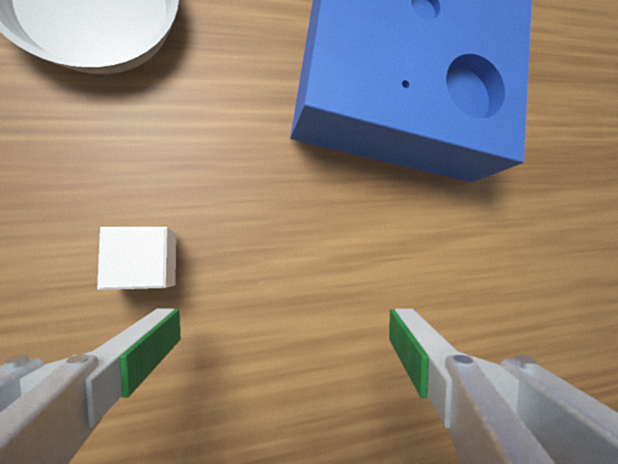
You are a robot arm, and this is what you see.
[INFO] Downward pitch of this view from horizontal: 75 deg
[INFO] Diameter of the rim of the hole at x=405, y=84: 4 mm
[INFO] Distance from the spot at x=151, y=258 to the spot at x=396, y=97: 133 mm
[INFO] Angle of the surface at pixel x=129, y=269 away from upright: 90 deg
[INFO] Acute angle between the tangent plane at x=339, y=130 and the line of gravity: 0 deg
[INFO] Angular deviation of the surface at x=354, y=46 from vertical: 90 deg
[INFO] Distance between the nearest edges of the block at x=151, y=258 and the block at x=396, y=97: 79 mm
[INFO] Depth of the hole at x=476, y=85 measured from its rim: 11 mm
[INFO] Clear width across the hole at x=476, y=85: 35 mm
